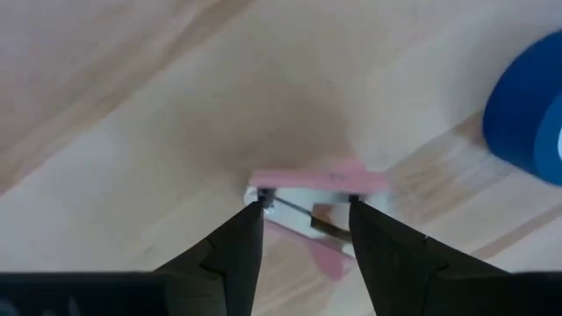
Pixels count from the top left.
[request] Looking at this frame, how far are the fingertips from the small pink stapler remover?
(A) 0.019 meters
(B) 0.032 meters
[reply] A
